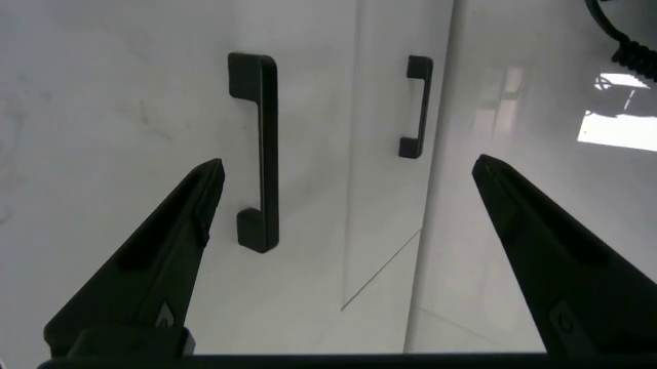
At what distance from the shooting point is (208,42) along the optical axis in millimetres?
151

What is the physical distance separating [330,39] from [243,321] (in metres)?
0.182

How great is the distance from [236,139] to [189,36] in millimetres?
52

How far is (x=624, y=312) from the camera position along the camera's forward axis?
0.069 metres

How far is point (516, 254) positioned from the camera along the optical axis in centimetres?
10.4

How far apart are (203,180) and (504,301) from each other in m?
0.596

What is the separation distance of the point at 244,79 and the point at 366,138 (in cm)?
13.3

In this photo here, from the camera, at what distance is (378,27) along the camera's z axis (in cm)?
24.2

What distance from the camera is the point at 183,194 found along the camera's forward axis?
4.06 inches

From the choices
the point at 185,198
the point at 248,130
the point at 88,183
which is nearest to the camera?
the point at 185,198

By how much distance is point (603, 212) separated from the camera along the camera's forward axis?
451 millimetres

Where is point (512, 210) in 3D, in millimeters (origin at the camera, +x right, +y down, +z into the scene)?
(57, 6, 105)

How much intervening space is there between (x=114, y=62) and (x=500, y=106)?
49.3cm

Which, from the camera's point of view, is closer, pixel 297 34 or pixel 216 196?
pixel 216 196

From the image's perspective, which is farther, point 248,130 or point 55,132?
point 248,130

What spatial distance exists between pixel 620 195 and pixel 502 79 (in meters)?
0.214

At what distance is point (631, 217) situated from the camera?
17.09 inches

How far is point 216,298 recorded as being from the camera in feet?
0.624

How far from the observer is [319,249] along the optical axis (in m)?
0.256

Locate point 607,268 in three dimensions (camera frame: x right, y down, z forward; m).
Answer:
(0.065, 0.018, 0.078)

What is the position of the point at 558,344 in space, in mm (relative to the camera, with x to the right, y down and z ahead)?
(59, 39, 86)

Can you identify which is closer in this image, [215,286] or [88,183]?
[88,183]

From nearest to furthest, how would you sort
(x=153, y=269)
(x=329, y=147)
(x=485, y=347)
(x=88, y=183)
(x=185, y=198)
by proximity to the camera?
(x=153, y=269)
(x=185, y=198)
(x=88, y=183)
(x=329, y=147)
(x=485, y=347)
